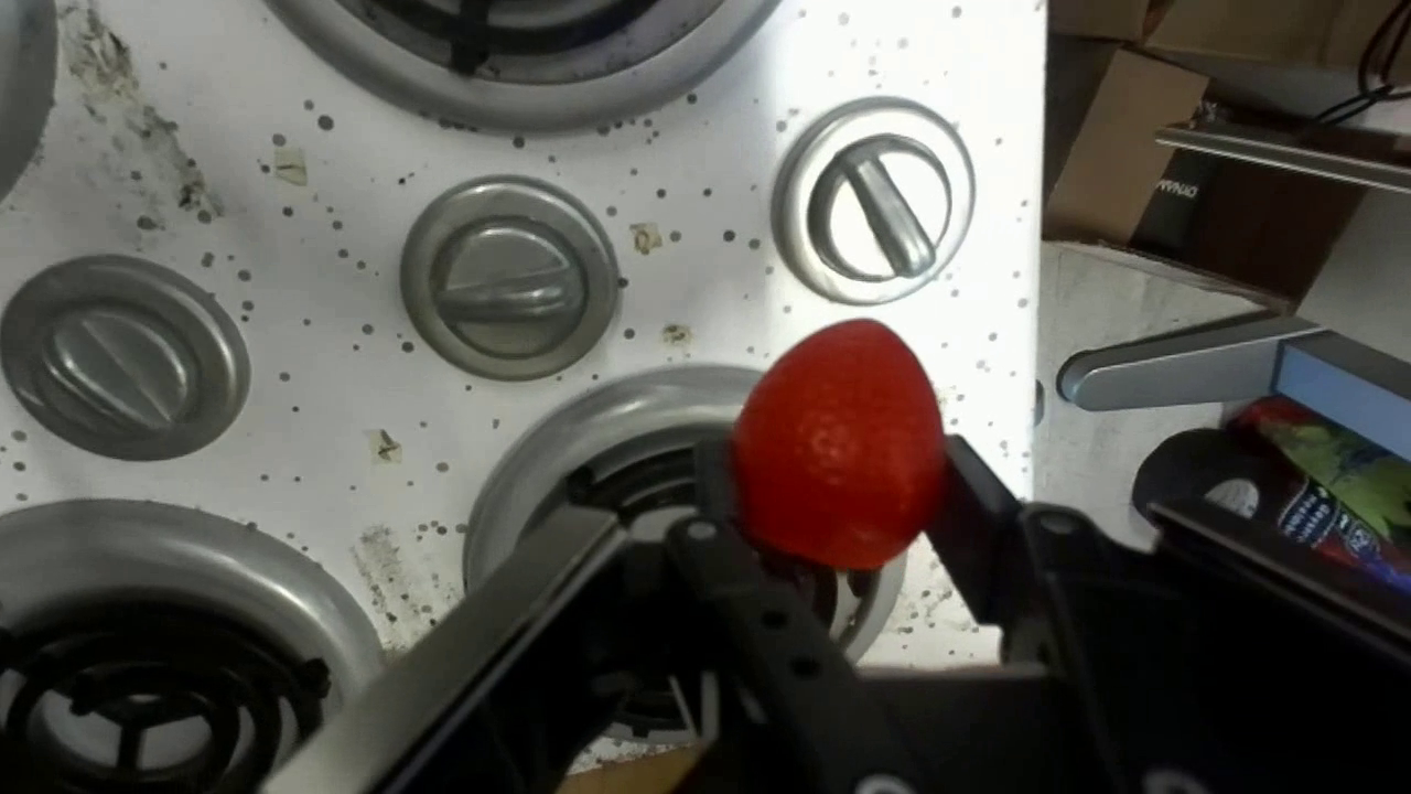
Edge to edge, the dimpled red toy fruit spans 4.1 cm.
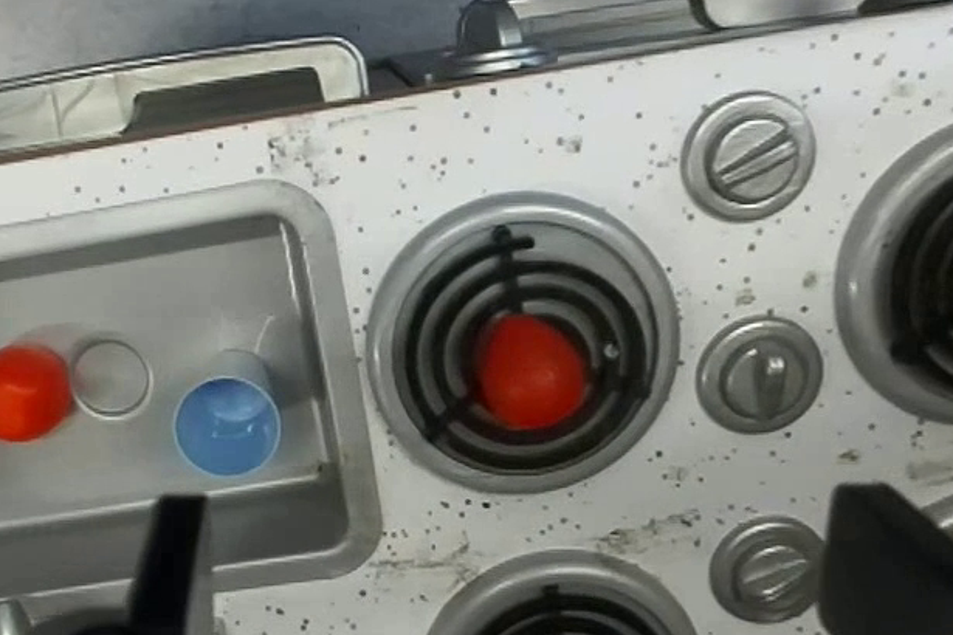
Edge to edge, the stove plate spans 12.9 cm.
